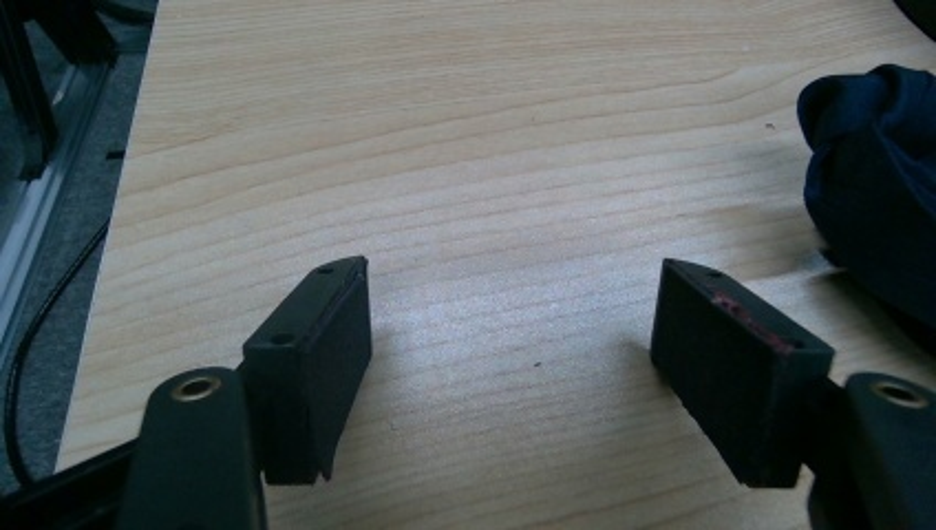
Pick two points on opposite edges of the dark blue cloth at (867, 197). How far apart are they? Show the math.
True size ≈ 4.4 cm
Endpoints: (867, 76), (867, 288)
Size in the image = 288 − 76 = 212 px
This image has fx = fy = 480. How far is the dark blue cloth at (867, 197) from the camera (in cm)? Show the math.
Depth = focal length × true size ÷ size in the image = 480 × 4.4 ÷ 212 = 10.0 cm
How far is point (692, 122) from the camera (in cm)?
14.2
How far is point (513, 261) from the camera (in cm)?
11.8
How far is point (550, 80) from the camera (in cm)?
15.0
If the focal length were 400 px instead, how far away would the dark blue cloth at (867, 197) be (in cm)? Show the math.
Depth = focal length × true size ÷ size in the image = 400 × 4.4 ÷ 212 = 8.3 cm
